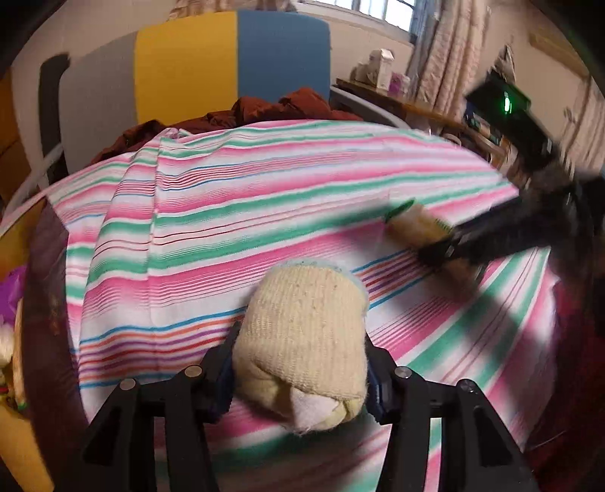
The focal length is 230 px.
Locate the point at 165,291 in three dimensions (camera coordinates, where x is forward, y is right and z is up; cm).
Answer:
(13.5, -8.7, -1.8)

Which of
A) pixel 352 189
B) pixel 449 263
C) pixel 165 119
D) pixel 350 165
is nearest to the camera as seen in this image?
pixel 449 263

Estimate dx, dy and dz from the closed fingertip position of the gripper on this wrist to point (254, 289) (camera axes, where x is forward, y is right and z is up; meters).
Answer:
(0.017, -0.027, 0.019)

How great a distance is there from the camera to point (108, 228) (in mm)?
152

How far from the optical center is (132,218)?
0.168m

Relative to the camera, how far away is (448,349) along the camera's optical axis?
0.130m

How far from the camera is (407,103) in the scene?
69.4 cm

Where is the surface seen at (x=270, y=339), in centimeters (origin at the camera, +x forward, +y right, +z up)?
(8.2, -1.0, -2.7)

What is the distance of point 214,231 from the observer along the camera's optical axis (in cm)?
17.6

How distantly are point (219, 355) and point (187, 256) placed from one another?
97 mm

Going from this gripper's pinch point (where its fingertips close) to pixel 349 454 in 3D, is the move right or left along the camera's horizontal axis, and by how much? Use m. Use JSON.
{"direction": "right", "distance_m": 0.027}

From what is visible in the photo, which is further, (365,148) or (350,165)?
(365,148)

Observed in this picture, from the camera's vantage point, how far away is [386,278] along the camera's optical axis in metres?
0.166

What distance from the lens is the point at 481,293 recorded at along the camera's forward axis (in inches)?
6.51

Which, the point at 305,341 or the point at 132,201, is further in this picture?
the point at 132,201

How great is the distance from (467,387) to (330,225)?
162mm

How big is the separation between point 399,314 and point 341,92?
922 mm

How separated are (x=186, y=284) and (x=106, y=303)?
62 millimetres

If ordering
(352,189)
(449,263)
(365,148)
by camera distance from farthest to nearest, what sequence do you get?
(365,148)
(352,189)
(449,263)

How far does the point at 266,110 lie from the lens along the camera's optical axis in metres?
0.417

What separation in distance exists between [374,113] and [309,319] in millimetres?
739

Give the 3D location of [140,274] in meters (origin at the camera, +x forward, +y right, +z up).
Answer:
(0.138, -0.110, -0.007)

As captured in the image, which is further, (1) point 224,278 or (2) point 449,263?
(2) point 449,263

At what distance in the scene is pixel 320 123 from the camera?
353 millimetres

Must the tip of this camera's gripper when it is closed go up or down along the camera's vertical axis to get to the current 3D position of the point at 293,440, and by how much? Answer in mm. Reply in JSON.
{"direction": "down", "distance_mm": 52}

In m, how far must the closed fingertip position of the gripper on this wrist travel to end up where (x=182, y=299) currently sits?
0.074

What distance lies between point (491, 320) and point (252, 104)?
70.0 cm
